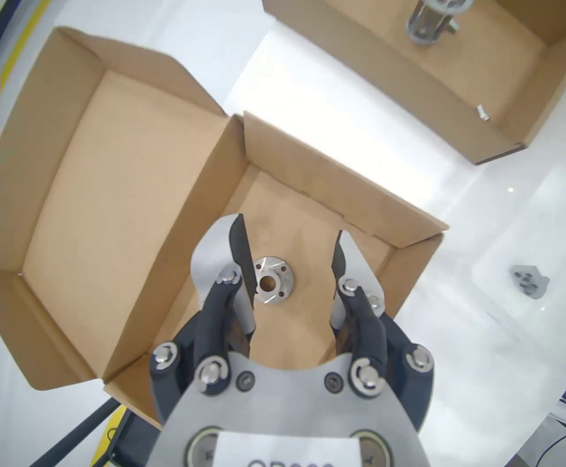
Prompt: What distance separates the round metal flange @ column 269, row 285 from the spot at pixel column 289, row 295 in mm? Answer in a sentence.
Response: The actual distance between the round metal flange @ column 269, row 285 and the spot at pixel column 289, row 295 is close to 27 mm.

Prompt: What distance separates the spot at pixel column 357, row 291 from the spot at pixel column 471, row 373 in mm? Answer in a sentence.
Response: The actual distance between the spot at pixel column 357, row 291 and the spot at pixel column 471, row 373 is close to 295 mm.

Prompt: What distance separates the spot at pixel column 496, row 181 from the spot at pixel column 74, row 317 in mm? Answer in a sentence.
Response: The actual distance between the spot at pixel column 496, row 181 and the spot at pixel column 74, row 317 is close to 509 mm.

